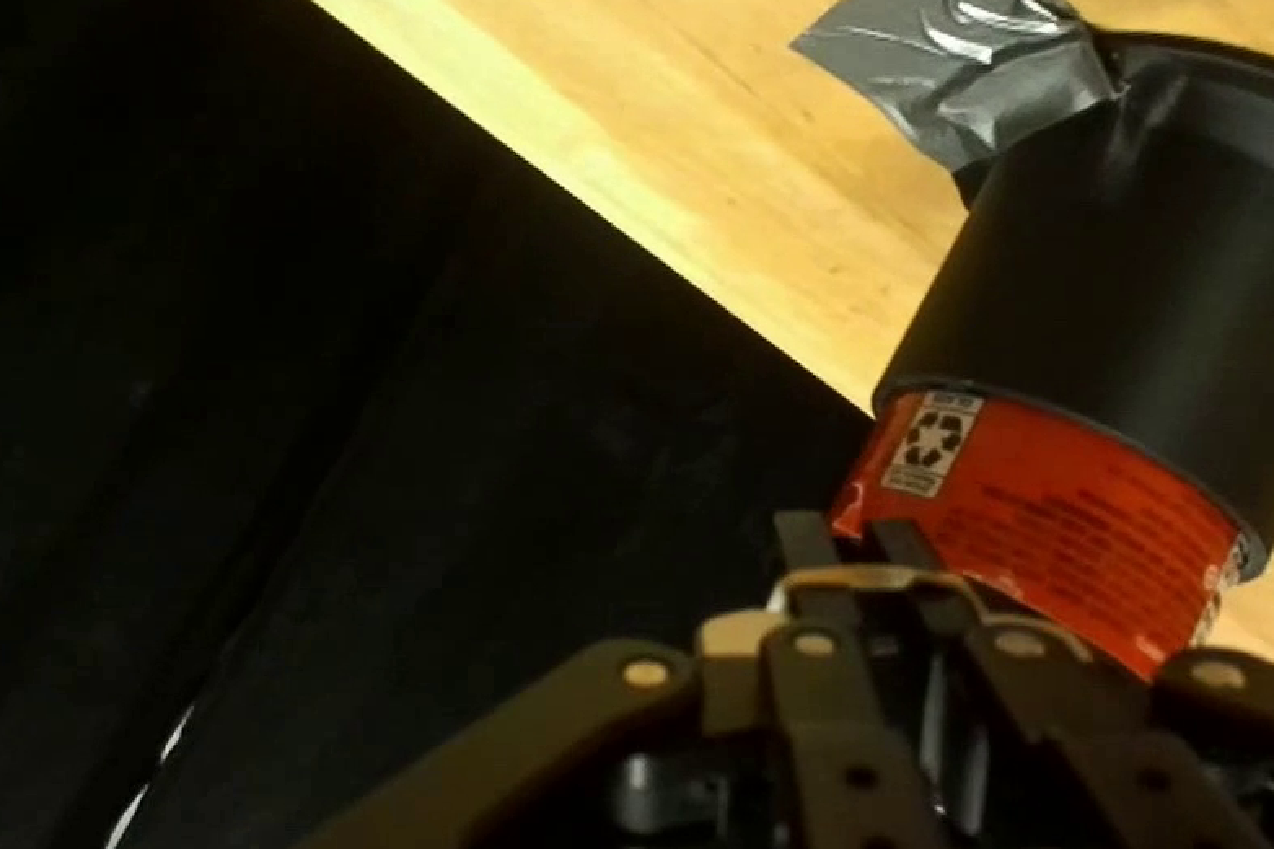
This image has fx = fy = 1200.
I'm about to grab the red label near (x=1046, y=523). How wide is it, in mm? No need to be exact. 32
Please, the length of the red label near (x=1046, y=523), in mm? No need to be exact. 64
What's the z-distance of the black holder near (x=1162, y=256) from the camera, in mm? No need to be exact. 206
